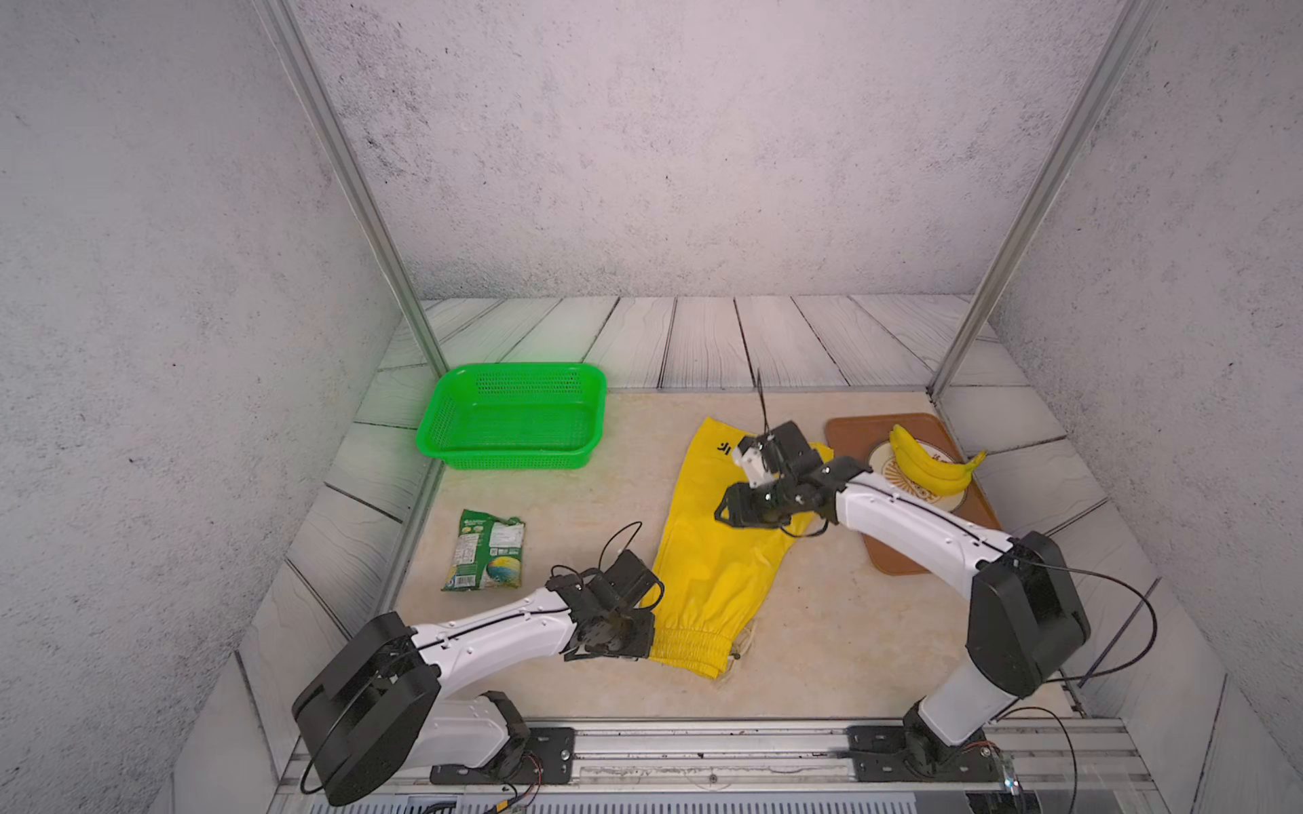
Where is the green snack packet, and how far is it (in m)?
(489, 551), 0.936 m
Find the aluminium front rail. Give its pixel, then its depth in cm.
(680, 769), 73.5 cm
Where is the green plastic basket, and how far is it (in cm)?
(475, 416), 118.0 cm
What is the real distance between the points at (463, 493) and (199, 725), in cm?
52.5
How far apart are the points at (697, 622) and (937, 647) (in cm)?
40.2
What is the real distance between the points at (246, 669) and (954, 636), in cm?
104.5
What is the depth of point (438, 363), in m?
1.177
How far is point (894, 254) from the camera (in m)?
1.006
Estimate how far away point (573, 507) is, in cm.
103.1
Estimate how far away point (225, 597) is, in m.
0.630
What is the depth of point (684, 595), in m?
0.878
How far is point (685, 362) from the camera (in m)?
1.208
